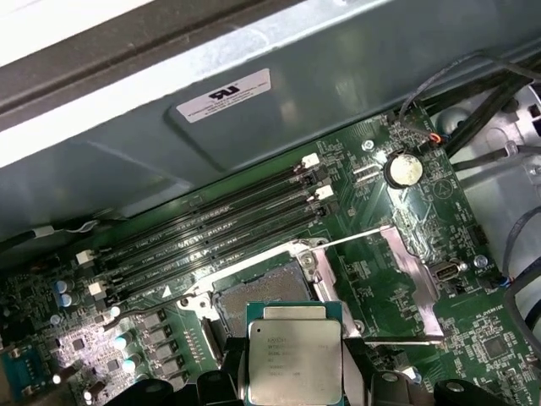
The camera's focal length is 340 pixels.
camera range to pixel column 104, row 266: 0.201 m
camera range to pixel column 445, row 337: 0.206 m
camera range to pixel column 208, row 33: 0.066 m
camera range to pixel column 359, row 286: 0.209 m
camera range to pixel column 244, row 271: 0.211 m
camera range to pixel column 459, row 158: 0.227 m
